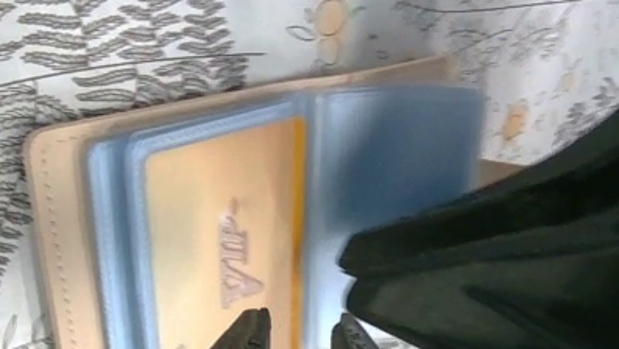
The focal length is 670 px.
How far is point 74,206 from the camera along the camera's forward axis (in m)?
0.162

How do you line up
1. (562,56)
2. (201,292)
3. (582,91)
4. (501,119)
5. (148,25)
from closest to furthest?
(148,25) < (201,292) < (501,119) < (562,56) < (582,91)

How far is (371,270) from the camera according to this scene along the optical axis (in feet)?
0.649

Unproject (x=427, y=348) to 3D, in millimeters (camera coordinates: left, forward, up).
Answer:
(-35, 194, -51)

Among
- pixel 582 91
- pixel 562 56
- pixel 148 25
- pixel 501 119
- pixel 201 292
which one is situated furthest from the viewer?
pixel 582 91

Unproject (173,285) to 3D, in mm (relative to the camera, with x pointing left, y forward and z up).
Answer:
(37, 179, -30)

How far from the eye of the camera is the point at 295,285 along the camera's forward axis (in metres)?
0.213

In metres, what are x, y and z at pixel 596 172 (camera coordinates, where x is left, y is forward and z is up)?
(-0.084, 0.198, 0.000)

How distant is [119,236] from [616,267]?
0.439 ft

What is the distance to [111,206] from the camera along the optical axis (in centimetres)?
16.3

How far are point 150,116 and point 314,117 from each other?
49 millimetres

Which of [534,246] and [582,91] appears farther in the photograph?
[582,91]

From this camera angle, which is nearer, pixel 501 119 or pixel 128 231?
pixel 128 231

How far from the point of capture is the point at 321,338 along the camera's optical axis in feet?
0.758

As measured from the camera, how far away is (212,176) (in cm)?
17.9

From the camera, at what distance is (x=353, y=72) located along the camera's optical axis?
221 millimetres

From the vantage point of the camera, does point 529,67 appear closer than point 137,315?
No

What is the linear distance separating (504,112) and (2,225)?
21.7 centimetres

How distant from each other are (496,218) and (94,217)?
0.380ft

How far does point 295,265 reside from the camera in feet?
0.690

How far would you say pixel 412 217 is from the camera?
0.685 feet

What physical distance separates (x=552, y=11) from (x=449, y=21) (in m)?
0.078

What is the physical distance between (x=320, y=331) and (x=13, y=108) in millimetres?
127
